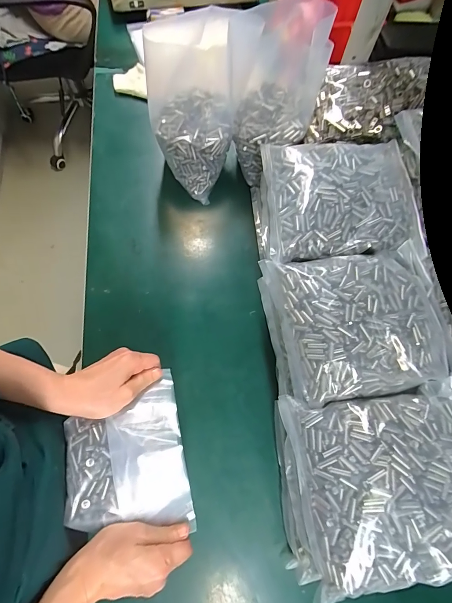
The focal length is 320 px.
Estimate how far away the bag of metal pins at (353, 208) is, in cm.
41.8
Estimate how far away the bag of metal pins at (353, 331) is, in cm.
36.8
